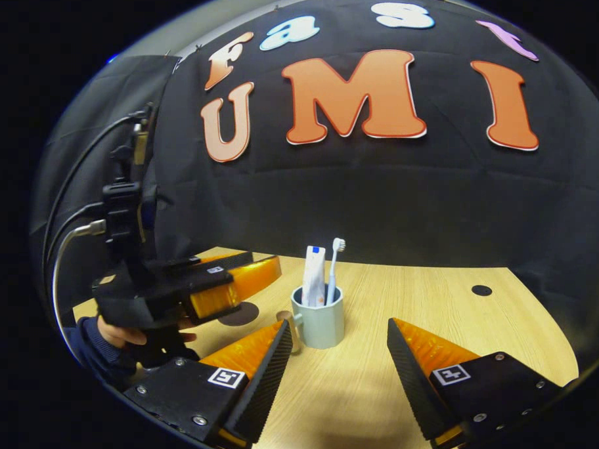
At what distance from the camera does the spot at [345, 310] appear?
I'd estimate 363mm.
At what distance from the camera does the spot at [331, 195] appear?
I'd estimate 543mm.
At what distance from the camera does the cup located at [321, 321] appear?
I'd estimate 251mm.
